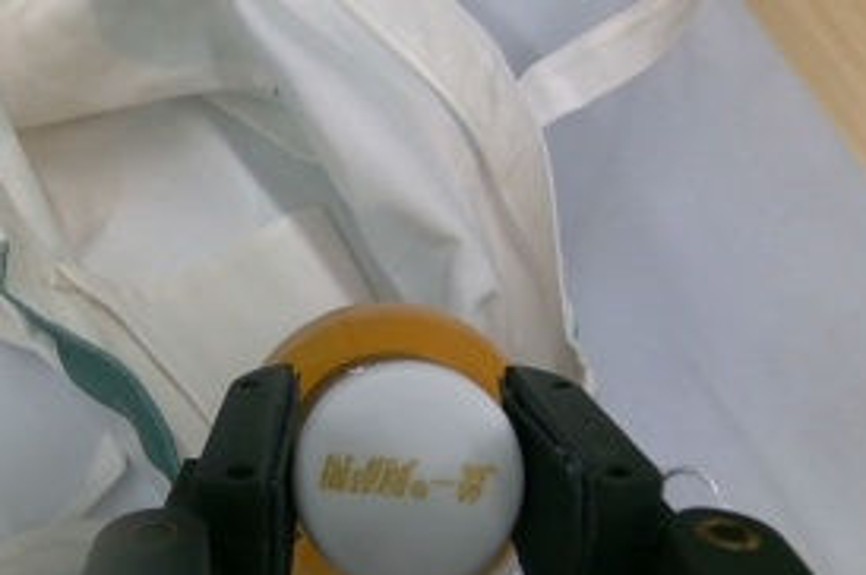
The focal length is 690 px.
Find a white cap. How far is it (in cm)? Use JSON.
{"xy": [409, 456], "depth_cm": 8.7}
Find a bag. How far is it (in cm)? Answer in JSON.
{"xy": [203, 169], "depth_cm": 33.2}
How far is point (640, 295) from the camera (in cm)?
33.1
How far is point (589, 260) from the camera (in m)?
0.33
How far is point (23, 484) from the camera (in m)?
0.33
